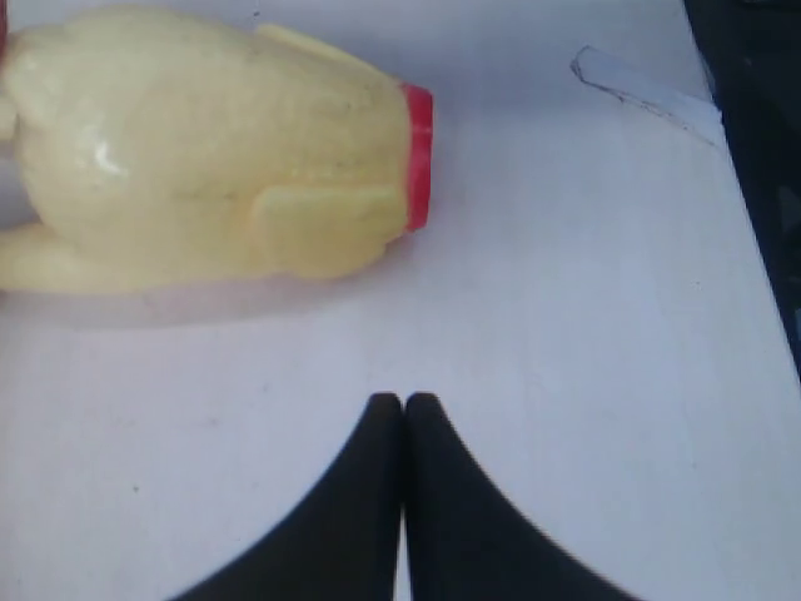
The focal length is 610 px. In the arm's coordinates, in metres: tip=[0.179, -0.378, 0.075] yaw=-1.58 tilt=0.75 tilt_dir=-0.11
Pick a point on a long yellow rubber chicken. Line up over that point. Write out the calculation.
Long yellow rubber chicken: pixel (193, 149)
Going straight down, the gripper lands at: (379, 472)
Offset right in the image ≈ -0.058 m
Offset up in the image ≈ 0.082 m
Image right, in the arm's axes = (cos(yaw), sin(yaw)) = (cos(-1.58), sin(-1.58)) = (-0.009, -1.000)
Image up, in the arm's axes = (-sin(yaw), cos(yaw)) = (1.000, -0.009)
Move = offset right * image right + offset up * image up = -0.058 * (-0.009, -1.000) + 0.082 * (1.000, -0.009) = (0.083, 0.057) m
Target = tip + move = (0.179, -0.378) + (0.083, 0.057) = (0.262, -0.321) m
Distance to move = sqrt(0.083^2 + 0.057^2) = 0.101 m
Lined up before moving (within 0.02 m)? 0.101 >= 0.02, so no
